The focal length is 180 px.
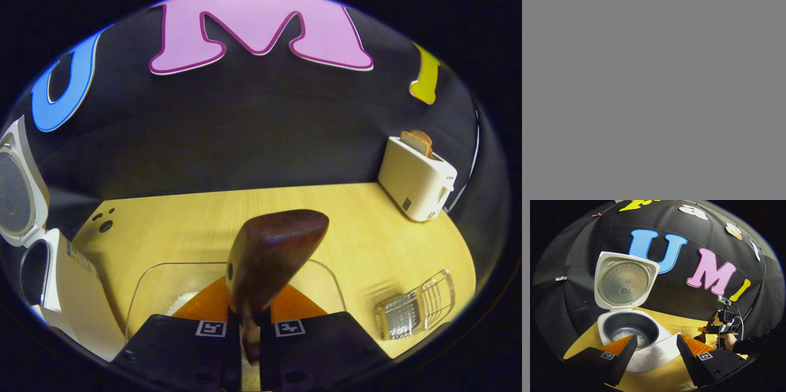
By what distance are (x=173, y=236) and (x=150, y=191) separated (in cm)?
17.8

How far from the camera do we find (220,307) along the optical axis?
83mm

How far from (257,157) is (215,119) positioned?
0.129m

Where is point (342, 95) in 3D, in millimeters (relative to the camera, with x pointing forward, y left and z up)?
(252, -158, 211)

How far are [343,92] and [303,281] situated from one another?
37.9 centimetres

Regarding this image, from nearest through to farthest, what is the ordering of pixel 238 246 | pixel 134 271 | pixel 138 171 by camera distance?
pixel 238 246 → pixel 134 271 → pixel 138 171

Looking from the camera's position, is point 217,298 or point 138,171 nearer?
point 217,298

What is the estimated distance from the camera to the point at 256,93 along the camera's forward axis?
23.7 cm

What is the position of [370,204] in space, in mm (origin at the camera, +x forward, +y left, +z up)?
(387, -281, -23)

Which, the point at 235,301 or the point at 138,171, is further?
the point at 138,171

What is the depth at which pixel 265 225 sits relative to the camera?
64mm

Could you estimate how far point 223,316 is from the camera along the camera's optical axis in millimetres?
74

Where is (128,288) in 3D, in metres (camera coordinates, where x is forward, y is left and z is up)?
(0.207, 0.236, -0.191)

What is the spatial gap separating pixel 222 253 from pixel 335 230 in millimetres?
226

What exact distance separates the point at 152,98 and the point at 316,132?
1.013 feet

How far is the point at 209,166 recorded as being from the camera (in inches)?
14.35

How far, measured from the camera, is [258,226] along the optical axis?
0.063m

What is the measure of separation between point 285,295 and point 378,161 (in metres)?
0.477

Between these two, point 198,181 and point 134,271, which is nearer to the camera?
point 134,271

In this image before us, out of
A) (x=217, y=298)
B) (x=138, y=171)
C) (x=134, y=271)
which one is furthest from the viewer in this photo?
(x=138, y=171)

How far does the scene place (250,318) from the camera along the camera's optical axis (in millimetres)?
74

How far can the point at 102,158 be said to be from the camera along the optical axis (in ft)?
0.878

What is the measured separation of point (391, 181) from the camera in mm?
378
